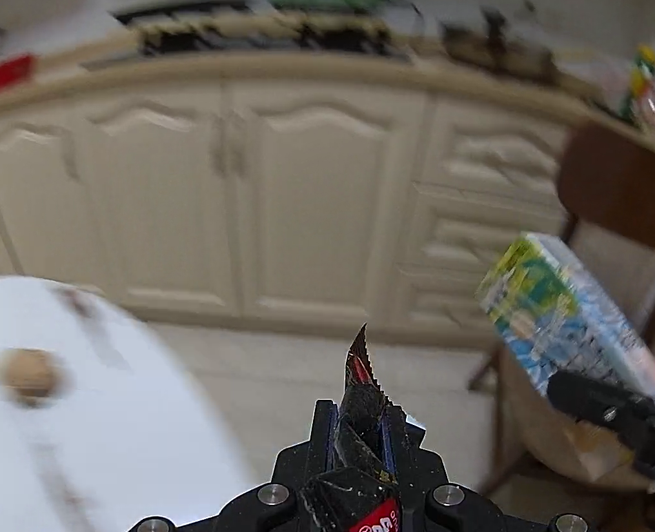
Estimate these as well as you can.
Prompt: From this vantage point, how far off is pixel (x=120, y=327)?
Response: Roughly 30.8 centimetres

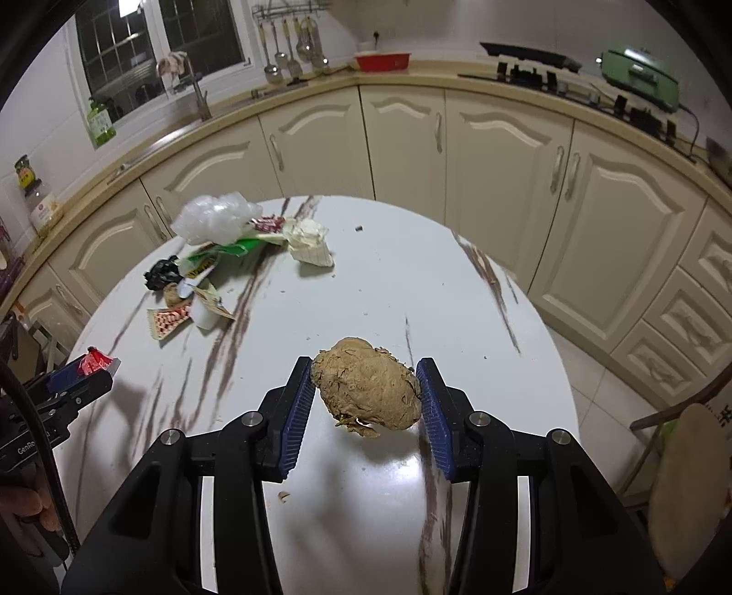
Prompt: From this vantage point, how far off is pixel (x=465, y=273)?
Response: Roughly 22.2 centimetres

